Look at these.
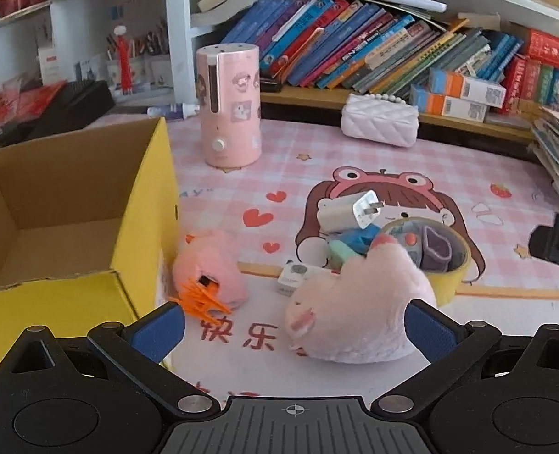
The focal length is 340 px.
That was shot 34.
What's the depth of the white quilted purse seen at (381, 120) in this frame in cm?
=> 49.3
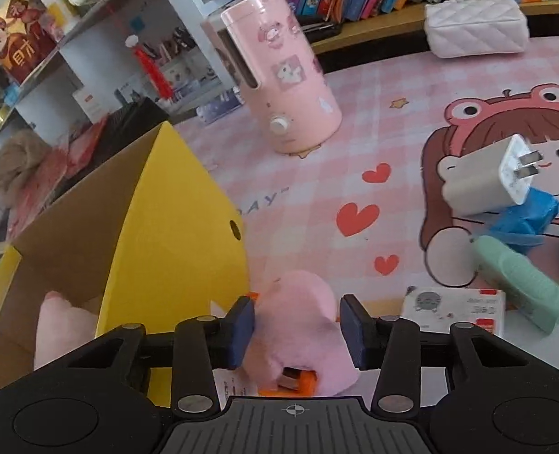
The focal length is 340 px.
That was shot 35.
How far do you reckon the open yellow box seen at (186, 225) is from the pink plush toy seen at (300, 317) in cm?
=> 9.4
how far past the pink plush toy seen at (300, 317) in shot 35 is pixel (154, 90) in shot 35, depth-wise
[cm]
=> 63.4
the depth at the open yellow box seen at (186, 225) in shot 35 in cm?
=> 20.4
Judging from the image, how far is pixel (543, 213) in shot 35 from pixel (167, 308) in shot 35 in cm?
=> 20.9
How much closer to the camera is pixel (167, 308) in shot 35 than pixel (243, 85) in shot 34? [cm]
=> 24.0
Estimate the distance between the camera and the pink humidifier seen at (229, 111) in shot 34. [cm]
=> 41.1
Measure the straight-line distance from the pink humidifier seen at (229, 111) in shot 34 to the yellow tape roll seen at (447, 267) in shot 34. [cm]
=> 31.0
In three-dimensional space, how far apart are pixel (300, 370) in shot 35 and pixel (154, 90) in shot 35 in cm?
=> 83.0
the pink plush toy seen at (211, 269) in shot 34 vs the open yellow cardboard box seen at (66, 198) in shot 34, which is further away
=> open yellow cardboard box
